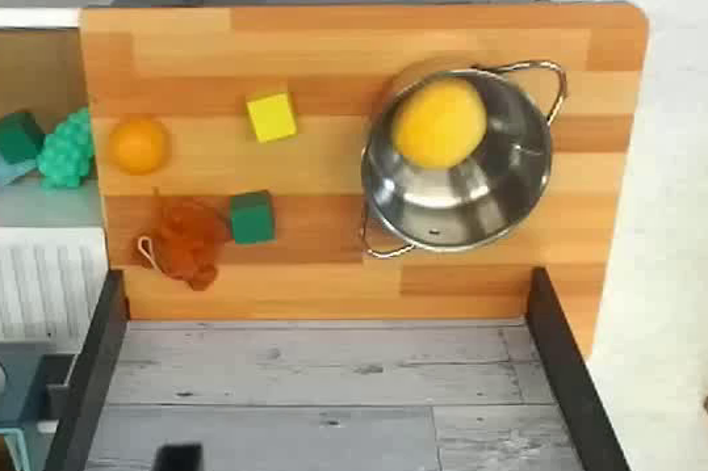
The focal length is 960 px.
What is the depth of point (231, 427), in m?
0.66
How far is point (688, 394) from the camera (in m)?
1.42
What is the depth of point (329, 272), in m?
0.76
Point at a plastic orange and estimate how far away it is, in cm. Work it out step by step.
Location: (138, 146)
Edges: (105, 146), (171, 146)
Size in the image = 171 - 105 = 66 px
True size ≈ 4.8 cm
Distance = focal length * true size / size in the image = 960 * 4.8 / 66 = 69.8 cm
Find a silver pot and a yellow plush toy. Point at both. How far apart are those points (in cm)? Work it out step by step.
Silver pot: at (518, 186), depth ≈ 70.2 cm
Yellow plush toy: at (440, 122), depth ≈ 66.5 cm
Difference in the image plane ≈ 7.2 cm
Depth difference = 70.2 - 66.5 = 3.7 cm
Straight-line distance = sqrt(difference in the image plane^2 + depth difference^2) = sqrt(7.2^2 + 3.7^2) = 8.1 cm
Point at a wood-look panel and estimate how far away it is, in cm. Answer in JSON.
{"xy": [319, 455], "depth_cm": 62.8}
